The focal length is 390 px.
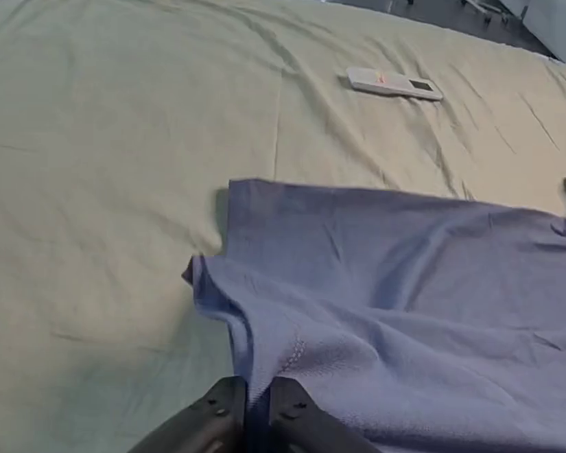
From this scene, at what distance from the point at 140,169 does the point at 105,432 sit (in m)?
0.255

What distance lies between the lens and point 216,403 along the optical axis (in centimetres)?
9.0

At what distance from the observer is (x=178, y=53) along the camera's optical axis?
553 millimetres

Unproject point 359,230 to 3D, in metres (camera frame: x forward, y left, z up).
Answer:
(0.357, -0.071, -0.004)

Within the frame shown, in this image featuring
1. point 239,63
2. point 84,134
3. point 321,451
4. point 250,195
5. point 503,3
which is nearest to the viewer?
point 321,451

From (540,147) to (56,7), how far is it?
3.251 feet

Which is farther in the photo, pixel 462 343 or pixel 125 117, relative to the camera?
pixel 125 117

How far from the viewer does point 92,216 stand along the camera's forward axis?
0.332m

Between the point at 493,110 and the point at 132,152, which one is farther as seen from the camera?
the point at 493,110

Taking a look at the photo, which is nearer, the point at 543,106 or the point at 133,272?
the point at 133,272

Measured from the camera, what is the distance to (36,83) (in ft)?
1.540

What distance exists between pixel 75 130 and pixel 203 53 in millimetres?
250

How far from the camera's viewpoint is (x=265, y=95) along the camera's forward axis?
49.8cm

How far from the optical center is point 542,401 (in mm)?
248

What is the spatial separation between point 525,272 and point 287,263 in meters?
0.249

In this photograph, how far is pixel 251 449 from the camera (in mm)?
89

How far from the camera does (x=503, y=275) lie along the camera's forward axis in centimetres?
34.7

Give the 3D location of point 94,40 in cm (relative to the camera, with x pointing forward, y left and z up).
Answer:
(56.5, 32.1, 31.6)

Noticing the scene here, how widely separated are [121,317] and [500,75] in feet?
2.649

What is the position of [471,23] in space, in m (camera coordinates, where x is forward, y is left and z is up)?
(2.558, -1.492, 1.569)

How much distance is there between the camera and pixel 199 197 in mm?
365

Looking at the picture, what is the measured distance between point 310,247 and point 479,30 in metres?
2.984

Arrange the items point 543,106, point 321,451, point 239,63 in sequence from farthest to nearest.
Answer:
point 543,106
point 239,63
point 321,451
